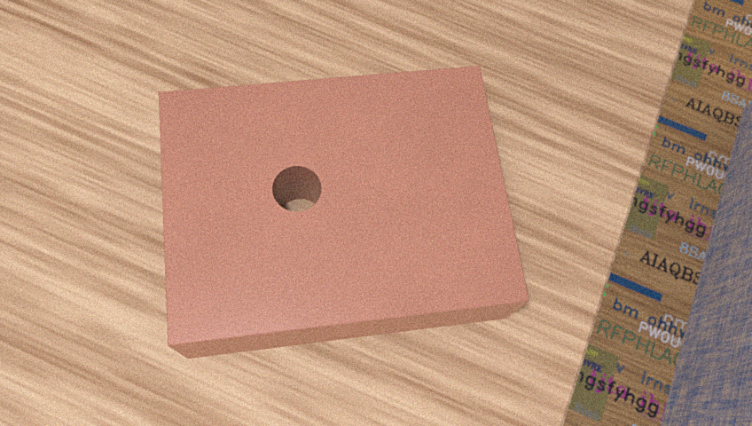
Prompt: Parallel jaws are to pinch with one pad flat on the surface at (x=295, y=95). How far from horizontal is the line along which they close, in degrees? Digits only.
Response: 90

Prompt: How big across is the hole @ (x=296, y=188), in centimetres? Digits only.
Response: 2.5

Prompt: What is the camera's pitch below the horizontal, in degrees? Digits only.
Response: 70

